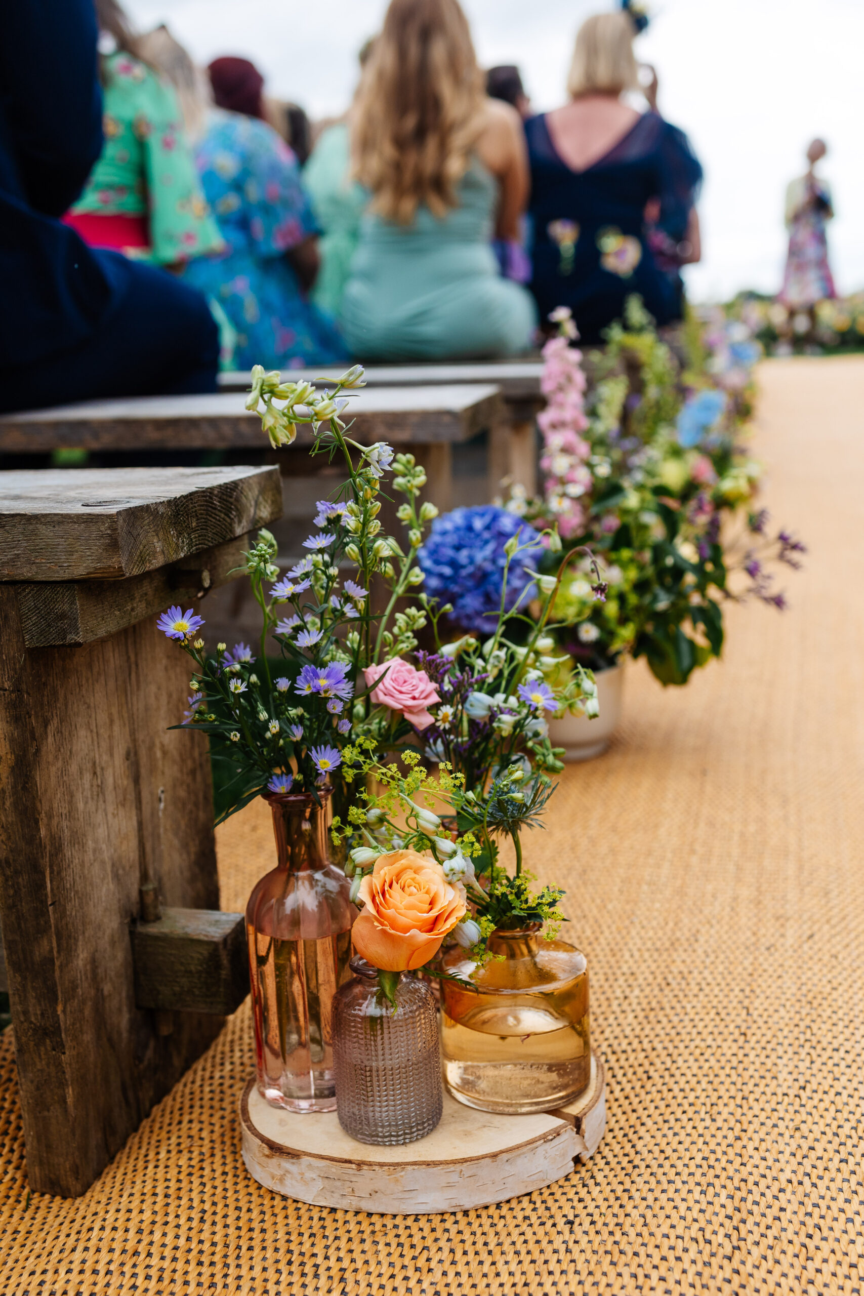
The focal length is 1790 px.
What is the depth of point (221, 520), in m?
1.379
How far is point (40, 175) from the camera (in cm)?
179.3
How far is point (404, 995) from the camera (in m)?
1.292
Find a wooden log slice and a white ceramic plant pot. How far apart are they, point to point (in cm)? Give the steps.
Wooden log slice: pixel (424, 1163), depth ~ 128.5 cm
White ceramic plant pot: pixel (594, 730), depth ~ 207.0 cm
Offset in the image plane ~ 33.7 cm
Depth offset = 207.0 - 128.5 = 78.5 cm
Distance = sqrt(offset in the image plane**2 + depth offset**2) = sqrt(33.7**2 + 78.5**2) = 85.4 cm
